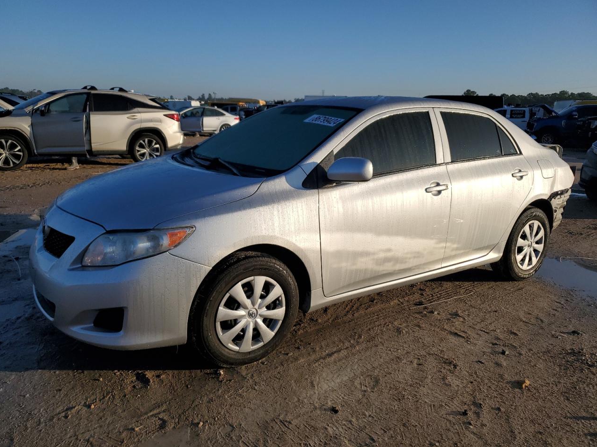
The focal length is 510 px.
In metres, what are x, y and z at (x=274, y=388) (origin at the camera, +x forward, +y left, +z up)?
(2.99, 0.14, -0.97)

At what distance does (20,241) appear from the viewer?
5.38 metres

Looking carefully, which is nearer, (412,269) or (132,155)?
(412,269)

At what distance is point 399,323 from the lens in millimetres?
3895

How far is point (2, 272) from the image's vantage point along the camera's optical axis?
4533 mm

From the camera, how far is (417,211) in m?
3.73

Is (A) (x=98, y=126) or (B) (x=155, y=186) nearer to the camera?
(B) (x=155, y=186)

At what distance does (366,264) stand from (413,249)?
0.47m

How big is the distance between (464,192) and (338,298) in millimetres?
1376

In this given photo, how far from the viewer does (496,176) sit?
4.28 metres

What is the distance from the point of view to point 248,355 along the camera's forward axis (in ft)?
10.4

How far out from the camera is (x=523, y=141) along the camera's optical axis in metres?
4.70

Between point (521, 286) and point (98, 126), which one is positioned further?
point (98, 126)

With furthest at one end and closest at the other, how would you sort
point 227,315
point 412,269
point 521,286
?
point 521,286, point 412,269, point 227,315

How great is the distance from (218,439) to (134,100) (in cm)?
1006

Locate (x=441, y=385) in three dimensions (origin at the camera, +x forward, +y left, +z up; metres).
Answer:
(3.06, -0.86, -0.97)

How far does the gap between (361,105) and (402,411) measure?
2.20 m

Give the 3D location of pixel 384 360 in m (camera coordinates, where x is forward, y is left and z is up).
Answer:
(3.34, -0.56, -0.90)

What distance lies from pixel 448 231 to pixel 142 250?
7.73 feet

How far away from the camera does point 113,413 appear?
2705 mm

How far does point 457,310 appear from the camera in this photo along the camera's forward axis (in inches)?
165

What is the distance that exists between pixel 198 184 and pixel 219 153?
33.0 inches

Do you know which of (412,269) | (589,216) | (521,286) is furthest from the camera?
(589,216)
